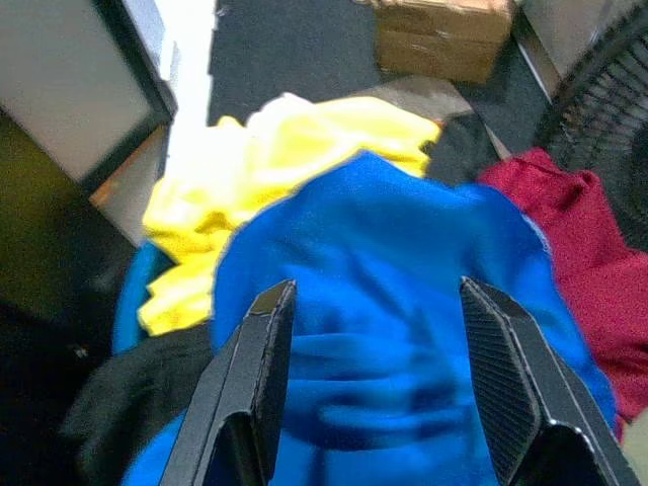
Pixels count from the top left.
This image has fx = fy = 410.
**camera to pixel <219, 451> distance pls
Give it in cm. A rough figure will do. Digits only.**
6

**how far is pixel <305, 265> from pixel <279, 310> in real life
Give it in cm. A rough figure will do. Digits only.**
6

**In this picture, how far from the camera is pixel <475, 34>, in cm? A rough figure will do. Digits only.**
87

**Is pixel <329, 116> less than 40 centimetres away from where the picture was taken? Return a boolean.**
True

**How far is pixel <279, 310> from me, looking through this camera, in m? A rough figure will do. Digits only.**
0.09

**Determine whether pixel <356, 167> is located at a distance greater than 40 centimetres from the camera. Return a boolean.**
False

